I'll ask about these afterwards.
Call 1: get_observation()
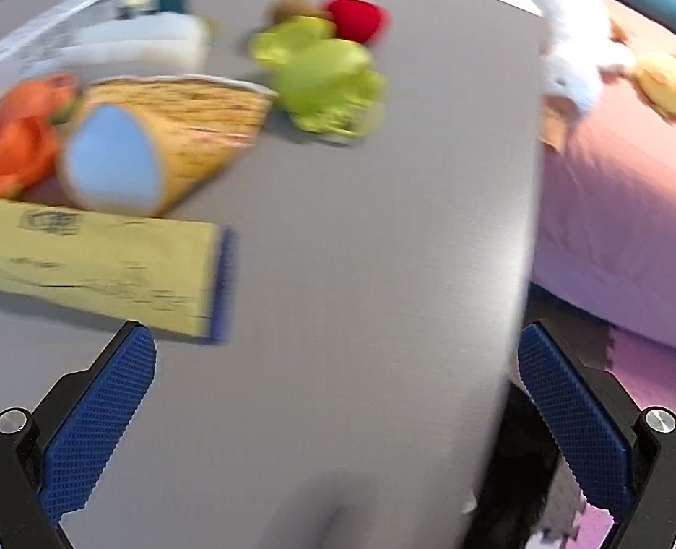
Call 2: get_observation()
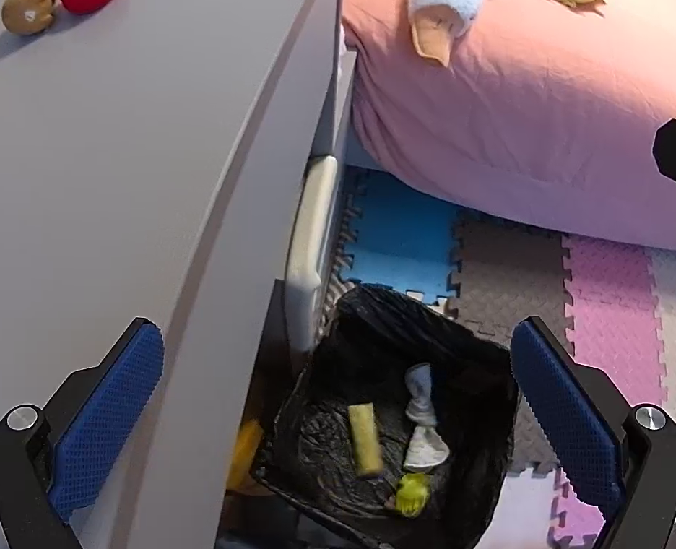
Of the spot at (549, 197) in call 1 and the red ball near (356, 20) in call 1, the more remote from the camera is the spot at (549, 197) in call 1.
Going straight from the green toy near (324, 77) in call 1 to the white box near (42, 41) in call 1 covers 19 centimeters.
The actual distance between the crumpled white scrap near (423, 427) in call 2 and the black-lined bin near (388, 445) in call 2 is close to 7 centimeters.
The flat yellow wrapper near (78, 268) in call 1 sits 15 centimeters from the camera.
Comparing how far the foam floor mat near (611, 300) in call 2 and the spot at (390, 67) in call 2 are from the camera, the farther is the foam floor mat near (611, 300) in call 2.
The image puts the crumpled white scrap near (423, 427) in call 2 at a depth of 79 centimeters.
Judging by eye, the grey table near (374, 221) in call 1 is 20 centimeters from the camera.
